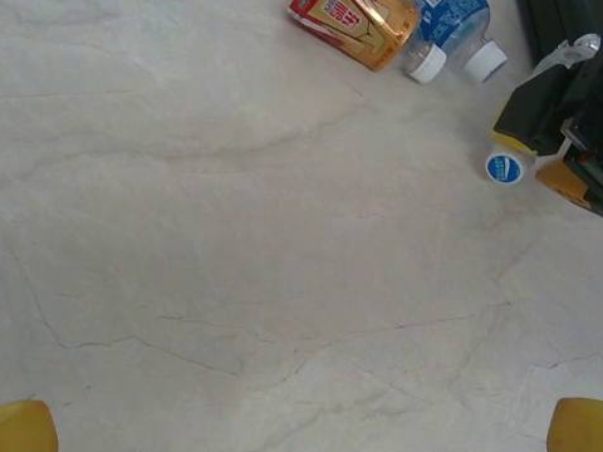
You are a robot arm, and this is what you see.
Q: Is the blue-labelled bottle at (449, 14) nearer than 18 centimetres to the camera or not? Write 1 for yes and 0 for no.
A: 0
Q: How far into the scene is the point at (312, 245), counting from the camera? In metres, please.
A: The camera is 0.33 metres from the point at (312, 245).
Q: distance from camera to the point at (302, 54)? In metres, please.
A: 0.40 metres from the camera.
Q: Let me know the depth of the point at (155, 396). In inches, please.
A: It's 10 inches away.
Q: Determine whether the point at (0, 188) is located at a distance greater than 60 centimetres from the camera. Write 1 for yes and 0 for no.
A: 0
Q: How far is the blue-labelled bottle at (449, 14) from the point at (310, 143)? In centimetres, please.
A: approx 16 centimetres
